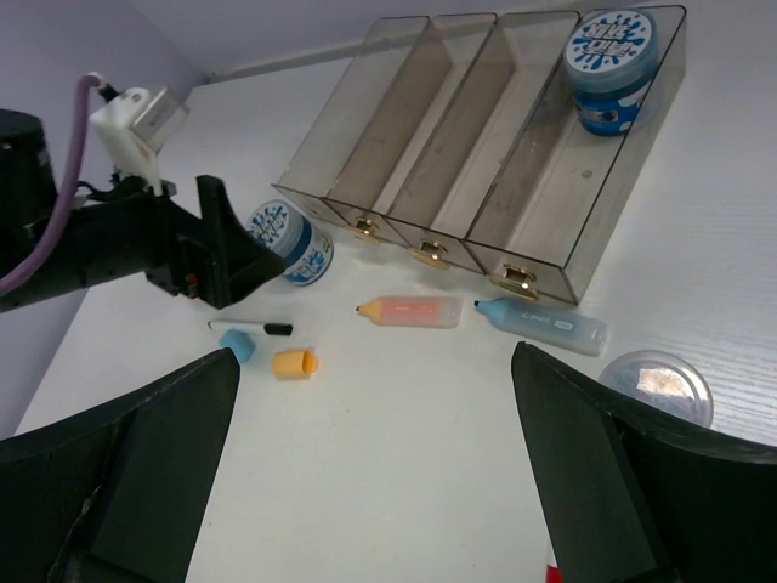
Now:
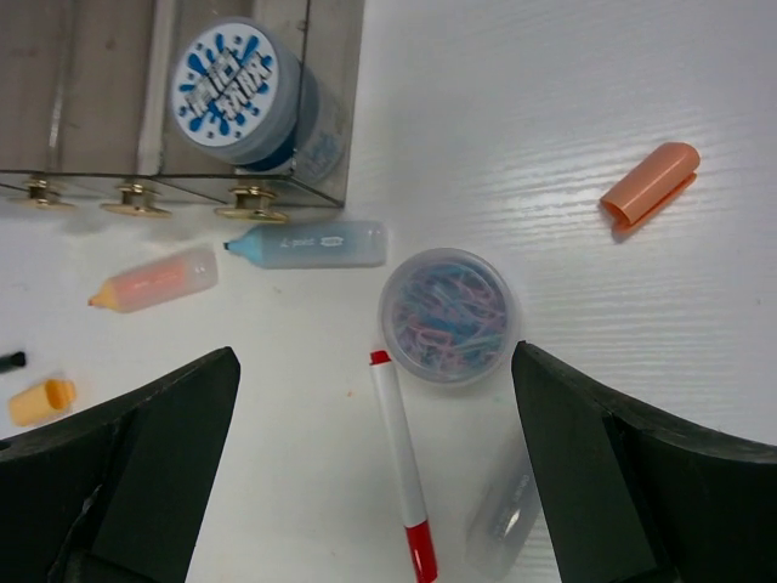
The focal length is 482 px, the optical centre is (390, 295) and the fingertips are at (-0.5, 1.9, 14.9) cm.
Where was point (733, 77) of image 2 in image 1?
out of view
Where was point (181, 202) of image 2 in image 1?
[453, 264]
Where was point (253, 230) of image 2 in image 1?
[501, 298]
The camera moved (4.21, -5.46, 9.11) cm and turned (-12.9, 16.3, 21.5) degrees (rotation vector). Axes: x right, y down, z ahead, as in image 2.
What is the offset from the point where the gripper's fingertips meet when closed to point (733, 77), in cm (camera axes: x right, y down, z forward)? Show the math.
Match in image 1: out of view, so can't triangulate
Estimated depth ≈ 21.7 cm
Right of the camera ≈ 15.7 cm
Down from the camera ≈ -10.0 cm
From the fingertips = (right, down, depth) − fingertips = (15.7, -10.0, 21.7) − (-0.5, 1.9, 14.9) = (16.2, -11.9, 6.8) cm
Would the fingertips close on that exact spot? no
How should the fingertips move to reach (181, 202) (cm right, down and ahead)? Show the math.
Match in image 1: (453, 264)
Lens distortion: small
Without the rotation = (453, 264) rotated by (12.9, -16.3, -21.5) degrees = (279, 157)
Parallax in x = 279 − 181 = 98 px
Pixels from centre = 279 − 390 = -111 px
Depth = (focal length × move right − pixels from centre × move ahead) ÷ parallax = (482 × 4.21 − (-111) × 9.11) ÷ 98 = (2029.22 − (-1011.21)) ÷ 98 = 3040.43 ÷ 98 = 31.0 cm
Right of the camera ≈ -13.6 cm
Down from the camera ≈ -6.0 cm
From the fingertips = (right, down, depth) − fingertips = (-13.6, -6.0, 31.0) − (-0.5, 1.9, 14.9) = (-13.1, -7.9, 16.1) cm
Would the fingertips close on that exact spot? no
